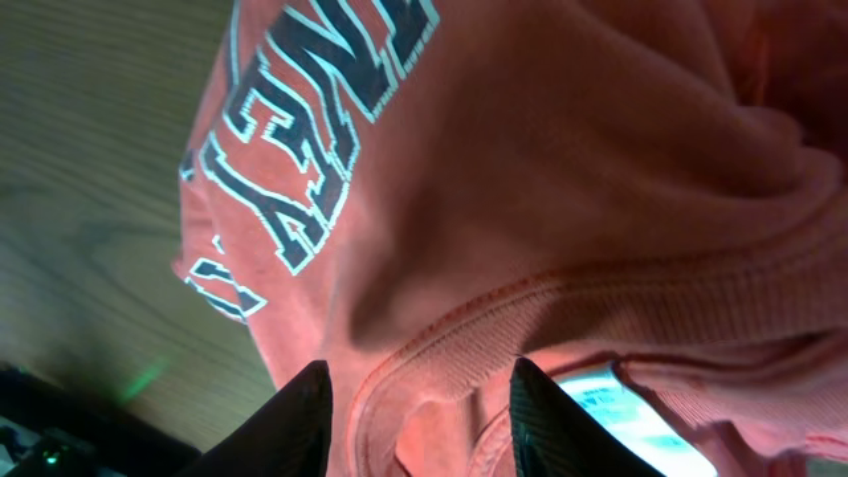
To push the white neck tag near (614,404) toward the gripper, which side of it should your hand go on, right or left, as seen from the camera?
Right
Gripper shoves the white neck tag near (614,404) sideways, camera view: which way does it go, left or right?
Right
